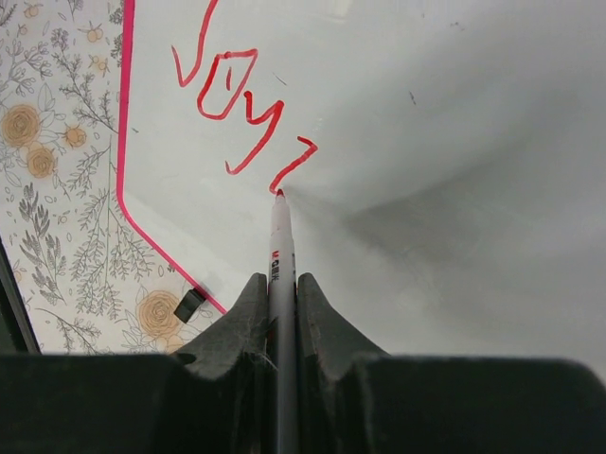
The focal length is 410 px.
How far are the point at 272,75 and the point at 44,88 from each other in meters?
0.30

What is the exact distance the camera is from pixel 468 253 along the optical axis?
0.16m

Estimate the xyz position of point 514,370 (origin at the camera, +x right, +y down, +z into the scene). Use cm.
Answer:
(1.7, 1.1, 3.3)

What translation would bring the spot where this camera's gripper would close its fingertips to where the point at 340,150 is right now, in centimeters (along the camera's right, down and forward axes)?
(2.2, -5.1, 1.9)

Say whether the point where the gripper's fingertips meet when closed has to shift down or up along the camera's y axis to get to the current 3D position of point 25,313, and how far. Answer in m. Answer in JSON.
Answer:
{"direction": "down", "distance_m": 0.056}

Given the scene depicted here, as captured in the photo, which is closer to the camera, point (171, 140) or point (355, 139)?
point (355, 139)

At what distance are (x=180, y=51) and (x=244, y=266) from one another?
0.13m

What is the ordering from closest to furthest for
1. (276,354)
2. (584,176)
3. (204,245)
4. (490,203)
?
(276,354) → (584,176) → (490,203) → (204,245)

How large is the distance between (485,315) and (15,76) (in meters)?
0.43

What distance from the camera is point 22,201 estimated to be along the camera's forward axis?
0.35 m

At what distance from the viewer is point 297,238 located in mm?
210

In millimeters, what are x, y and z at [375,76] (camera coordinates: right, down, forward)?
(25, -51, 141)

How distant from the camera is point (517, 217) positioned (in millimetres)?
140

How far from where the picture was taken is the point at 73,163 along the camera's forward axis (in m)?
0.35

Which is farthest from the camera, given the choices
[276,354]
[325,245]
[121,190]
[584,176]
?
[121,190]

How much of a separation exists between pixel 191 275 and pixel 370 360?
28.6 centimetres

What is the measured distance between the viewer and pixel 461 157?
139 millimetres

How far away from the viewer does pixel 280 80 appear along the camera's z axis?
0.17 metres

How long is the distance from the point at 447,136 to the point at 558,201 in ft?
0.13

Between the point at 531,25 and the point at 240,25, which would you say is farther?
the point at 240,25

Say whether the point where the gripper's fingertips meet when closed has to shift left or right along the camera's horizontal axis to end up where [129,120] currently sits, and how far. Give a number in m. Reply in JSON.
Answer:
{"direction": "left", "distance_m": 0.096}

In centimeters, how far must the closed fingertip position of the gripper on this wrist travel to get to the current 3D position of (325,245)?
5.7

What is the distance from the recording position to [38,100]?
0.36 meters

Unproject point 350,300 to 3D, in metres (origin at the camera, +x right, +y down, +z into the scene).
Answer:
(0.024, 0.038, 0.211)

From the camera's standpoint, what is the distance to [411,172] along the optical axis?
0.15m

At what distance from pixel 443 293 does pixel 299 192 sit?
78 millimetres

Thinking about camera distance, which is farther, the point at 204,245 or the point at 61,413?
the point at 204,245
